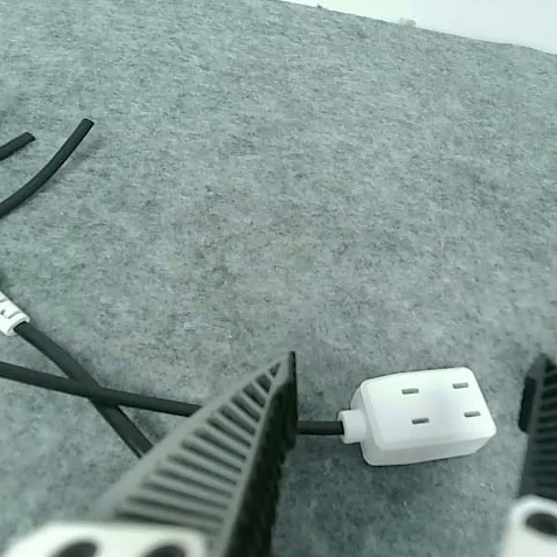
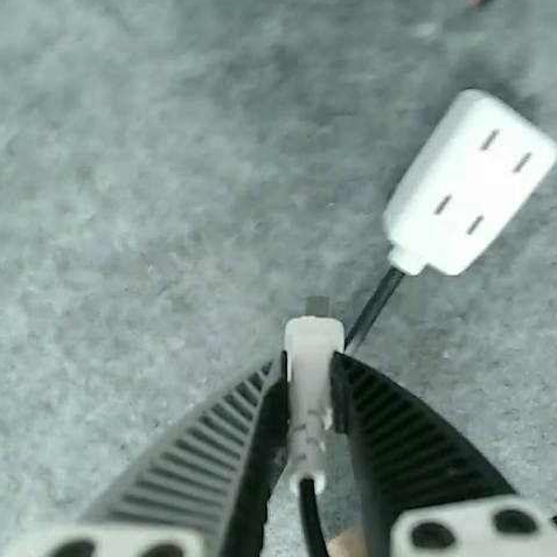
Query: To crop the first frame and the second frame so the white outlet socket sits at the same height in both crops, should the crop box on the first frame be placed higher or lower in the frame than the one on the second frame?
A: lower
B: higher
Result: A
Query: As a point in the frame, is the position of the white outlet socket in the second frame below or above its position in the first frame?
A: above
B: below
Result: A
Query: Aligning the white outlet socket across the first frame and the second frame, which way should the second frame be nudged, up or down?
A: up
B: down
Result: B
